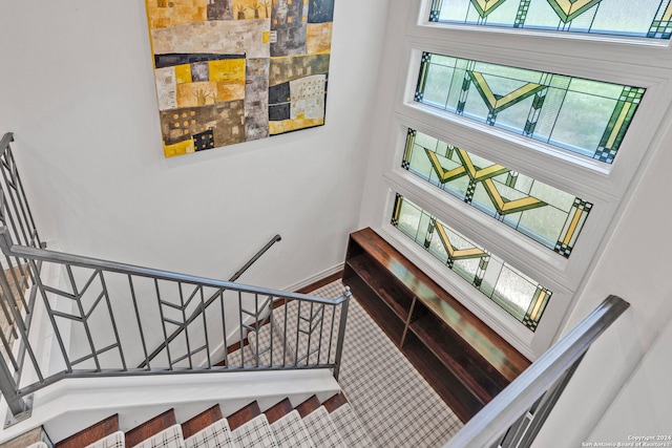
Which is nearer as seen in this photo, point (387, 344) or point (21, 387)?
point (21, 387)

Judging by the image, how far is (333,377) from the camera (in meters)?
2.71

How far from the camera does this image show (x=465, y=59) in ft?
8.68

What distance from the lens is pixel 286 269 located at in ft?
12.2

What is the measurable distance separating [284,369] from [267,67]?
2.04 metres

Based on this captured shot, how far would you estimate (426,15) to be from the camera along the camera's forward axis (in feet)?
9.30

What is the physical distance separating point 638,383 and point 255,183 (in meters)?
2.57

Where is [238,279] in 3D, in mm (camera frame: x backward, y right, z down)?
(-3322, -859, 492)

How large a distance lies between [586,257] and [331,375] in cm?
183

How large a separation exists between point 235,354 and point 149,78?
7.94ft

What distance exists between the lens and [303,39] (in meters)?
2.69

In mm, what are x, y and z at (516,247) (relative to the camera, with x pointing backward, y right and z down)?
(-2611, 1252, 161)

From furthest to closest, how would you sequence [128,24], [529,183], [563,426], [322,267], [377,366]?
1. [322,267]
2. [377,366]
3. [529,183]
4. [128,24]
5. [563,426]

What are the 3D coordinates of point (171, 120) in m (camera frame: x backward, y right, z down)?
(-2.35, -1.03, -0.65)

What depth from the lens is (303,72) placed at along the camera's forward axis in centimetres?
282

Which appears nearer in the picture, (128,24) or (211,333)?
(128,24)

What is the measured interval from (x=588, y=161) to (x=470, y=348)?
1507 mm

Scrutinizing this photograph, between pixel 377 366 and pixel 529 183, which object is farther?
pixel 377 366

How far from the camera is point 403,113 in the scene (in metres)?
3.18

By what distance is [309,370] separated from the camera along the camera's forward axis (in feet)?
8.50

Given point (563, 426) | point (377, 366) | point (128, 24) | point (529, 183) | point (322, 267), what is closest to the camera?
point (563, 426)

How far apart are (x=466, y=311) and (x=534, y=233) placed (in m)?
0.87

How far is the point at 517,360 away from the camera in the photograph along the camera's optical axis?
2.72 meters
